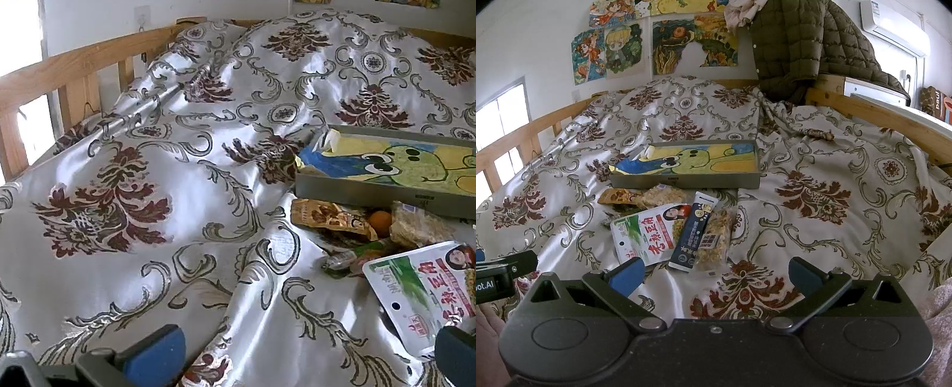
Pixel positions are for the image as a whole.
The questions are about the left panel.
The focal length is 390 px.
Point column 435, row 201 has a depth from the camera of 44.1 cm.
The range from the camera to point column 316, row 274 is 36.7 cm.
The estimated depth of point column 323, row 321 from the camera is 29.9 cm.
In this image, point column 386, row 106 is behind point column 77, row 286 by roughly 49.5 cm.
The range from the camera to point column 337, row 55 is 88.9 cm.
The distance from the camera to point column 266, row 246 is 35.5 cm.
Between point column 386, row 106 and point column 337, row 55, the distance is 18.6 cm.
